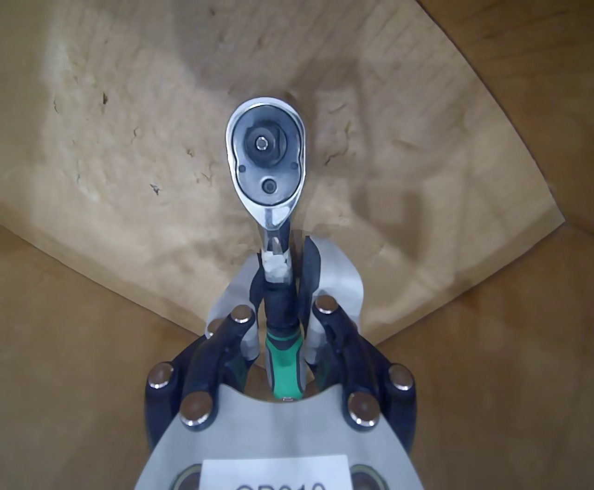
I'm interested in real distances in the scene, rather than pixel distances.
distance from pixel (84, 116) to pixel (494, 179)	20.5 centimeters
depth reading for pixel (84, 116)	9.9 centimeters
the ratchet wrench @ (266, 157) distance from lens	9.0 centimeters
range to pixel (439, 19)	7.4 centimeters
distance the ratchet wrench @ (266, 157) to pixel (468, 128)	9.4 centimeters
pixel (453, 119) depth	9.4 centimeters
dist pixel (453, 79) to pixel (439, 19)	2.3 centimeters
larger camera distance pixel (453, 79) or pixel (494, 179)	Pixel (494, 179)
